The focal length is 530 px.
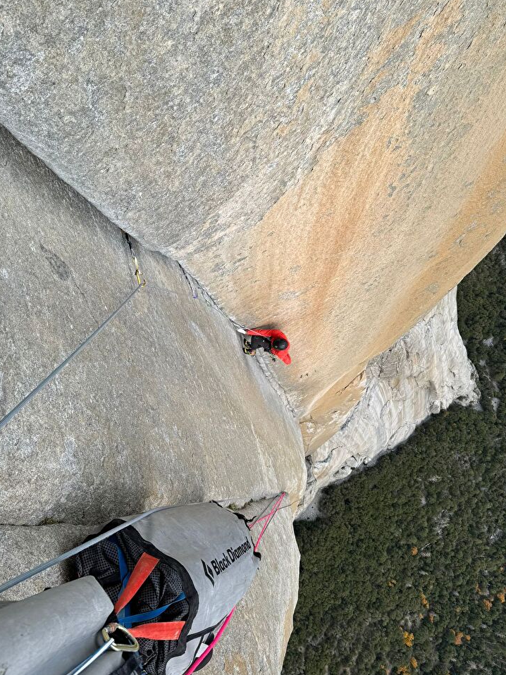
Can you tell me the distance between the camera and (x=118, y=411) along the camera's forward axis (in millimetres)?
2613

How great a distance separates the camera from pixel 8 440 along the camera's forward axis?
6.35 feet

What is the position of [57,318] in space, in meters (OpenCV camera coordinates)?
(-0.88, -0.09, 2.41)

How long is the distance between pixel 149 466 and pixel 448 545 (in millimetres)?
12754

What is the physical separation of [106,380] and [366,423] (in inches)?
362

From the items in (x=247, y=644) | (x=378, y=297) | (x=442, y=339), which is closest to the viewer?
(x=247, y=644)

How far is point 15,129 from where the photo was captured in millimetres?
2301

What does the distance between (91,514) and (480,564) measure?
534 inches

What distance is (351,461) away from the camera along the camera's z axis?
12105mm

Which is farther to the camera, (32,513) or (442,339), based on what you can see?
(442,339)

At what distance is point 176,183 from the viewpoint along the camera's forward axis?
9.80 ft

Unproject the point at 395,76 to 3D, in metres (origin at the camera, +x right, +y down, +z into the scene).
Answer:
(0.93, -1.71, 3.35)

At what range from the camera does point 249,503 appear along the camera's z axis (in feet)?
15.4

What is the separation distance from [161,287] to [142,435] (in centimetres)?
133

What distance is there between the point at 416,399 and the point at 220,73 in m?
11.5

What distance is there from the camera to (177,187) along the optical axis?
119 inches

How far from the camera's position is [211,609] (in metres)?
2.33

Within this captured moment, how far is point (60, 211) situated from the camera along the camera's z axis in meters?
2.78

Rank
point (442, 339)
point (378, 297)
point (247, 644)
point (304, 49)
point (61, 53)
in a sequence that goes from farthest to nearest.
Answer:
point (442, 339) → point (378, 297) → point (247, 644) → point (304, 49) → point (61, 53)

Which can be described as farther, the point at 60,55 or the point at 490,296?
the point at 490,296

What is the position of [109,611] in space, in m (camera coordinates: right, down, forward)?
(-0.43, 0.82, 1.65)

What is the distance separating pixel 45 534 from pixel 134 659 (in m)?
0.66

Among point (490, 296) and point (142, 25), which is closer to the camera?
point (142, 25)
